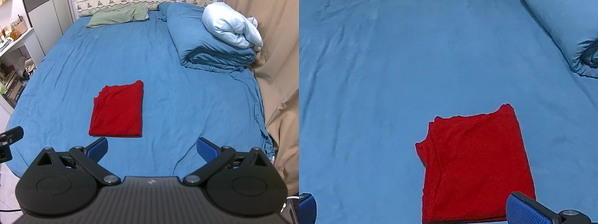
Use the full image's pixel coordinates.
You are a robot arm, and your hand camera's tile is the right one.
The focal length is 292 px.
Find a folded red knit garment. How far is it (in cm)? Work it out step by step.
Position in the image: (476, 165)
Opposite edges: (423, 177), (527, 158)
Size in the image = √((527 - 423)² + (177 - 158)²) = 106 px
True size ≈ 23.2 cm
Distance from the camera = focal length · true size / size in the image = 292 · 23.2 / 106 = 63.9 cm
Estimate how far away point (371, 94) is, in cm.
80.7
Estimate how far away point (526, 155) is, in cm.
61.0
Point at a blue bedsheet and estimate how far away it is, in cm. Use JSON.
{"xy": [355, 75], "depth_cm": 87.3}
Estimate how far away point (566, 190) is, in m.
0.540
